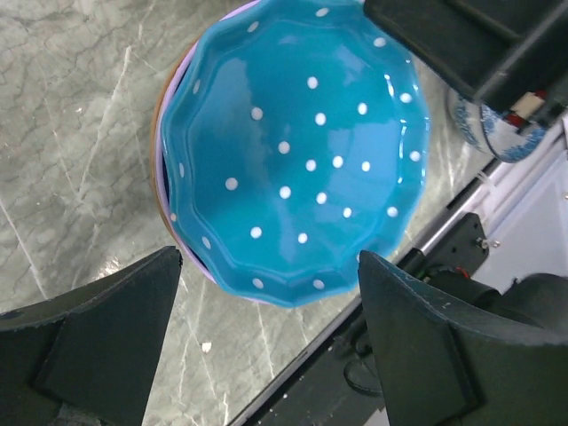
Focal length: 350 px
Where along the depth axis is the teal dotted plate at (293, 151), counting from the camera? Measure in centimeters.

around 22.7 cm

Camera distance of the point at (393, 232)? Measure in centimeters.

around 27.2 cm

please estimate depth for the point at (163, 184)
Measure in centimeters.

around 18.6 cm

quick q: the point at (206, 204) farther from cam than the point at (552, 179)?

no

